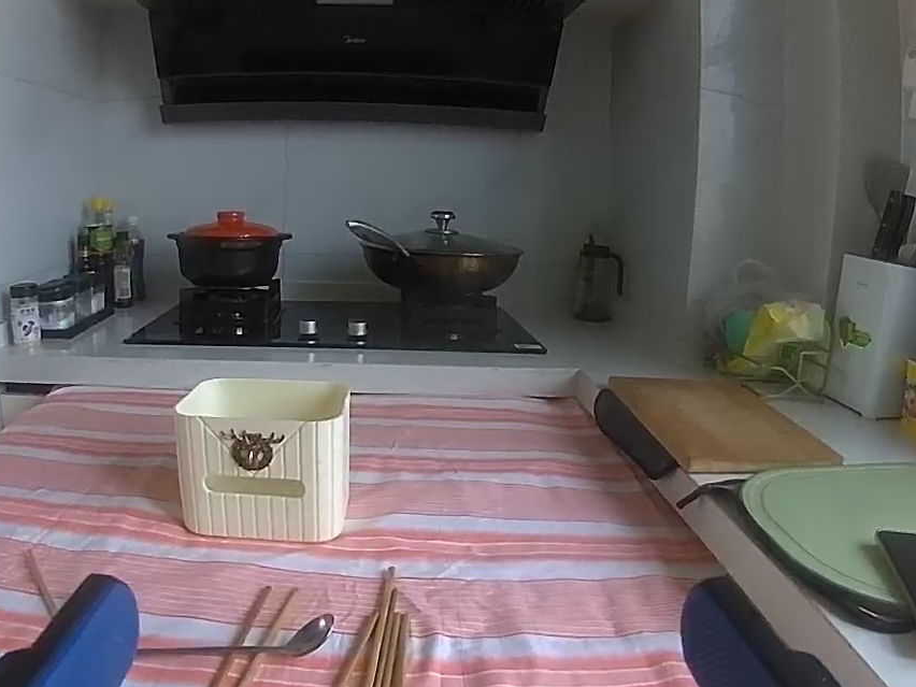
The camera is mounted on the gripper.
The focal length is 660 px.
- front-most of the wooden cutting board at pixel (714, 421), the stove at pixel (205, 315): The wooden cutting board.
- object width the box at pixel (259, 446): 16.1 centimetres.
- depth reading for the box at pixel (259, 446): 59.0 centimetres.
